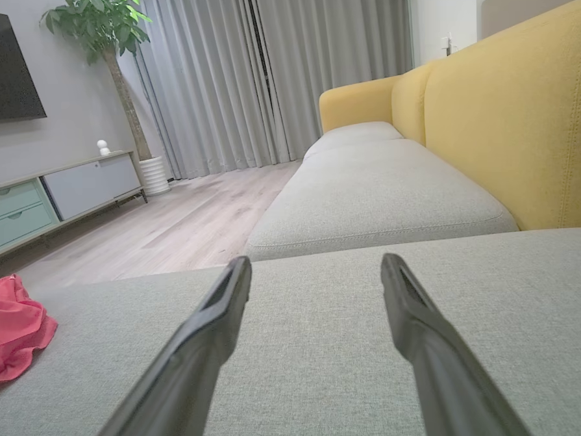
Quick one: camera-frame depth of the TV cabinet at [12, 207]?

1.96 m, roughly.

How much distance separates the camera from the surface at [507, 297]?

Roughly 0.28 m from the viewpoint.

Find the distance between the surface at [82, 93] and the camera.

Close to 3.04 m.

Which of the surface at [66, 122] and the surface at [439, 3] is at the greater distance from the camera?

The surface at [66, 122] is the farther one.

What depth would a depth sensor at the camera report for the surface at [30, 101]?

Close to 2.44 m.

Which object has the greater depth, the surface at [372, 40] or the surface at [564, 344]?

The surface at [372, 40] sits farther back.

